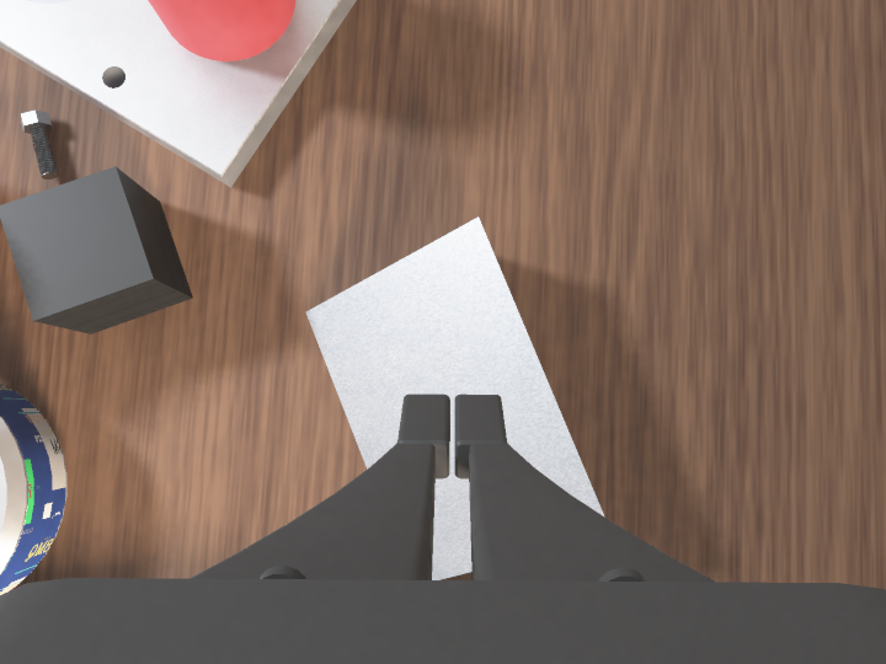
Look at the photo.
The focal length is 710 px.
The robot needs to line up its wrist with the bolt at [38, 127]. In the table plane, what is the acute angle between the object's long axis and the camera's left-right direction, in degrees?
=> 73
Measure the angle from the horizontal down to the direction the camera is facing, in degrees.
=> 83
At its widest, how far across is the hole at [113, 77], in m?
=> 0.009
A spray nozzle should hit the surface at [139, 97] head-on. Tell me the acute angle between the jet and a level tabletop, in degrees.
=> 90
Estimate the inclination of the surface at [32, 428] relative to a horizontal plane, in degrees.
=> 90
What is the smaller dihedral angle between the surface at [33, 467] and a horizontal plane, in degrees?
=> 90
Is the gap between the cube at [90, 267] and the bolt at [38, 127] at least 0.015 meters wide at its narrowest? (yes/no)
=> yes
